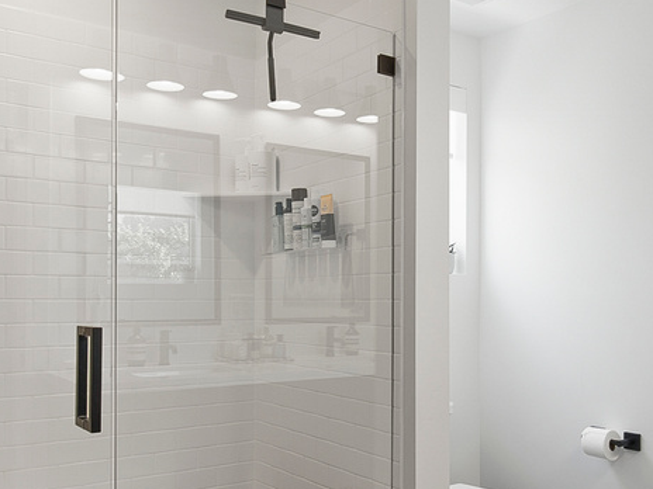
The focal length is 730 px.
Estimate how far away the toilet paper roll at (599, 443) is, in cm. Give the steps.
Edge pixels: (581, 449), (624, 450)
Physical size ≈ 18.2 cm
Size in pixels = √((624 − 581)² + (450 − 449)²) = 43 px
Depth = focal length × physical size ÷ size in pixels = 730 × 18.2 ÷ 43 = 309.0 cm
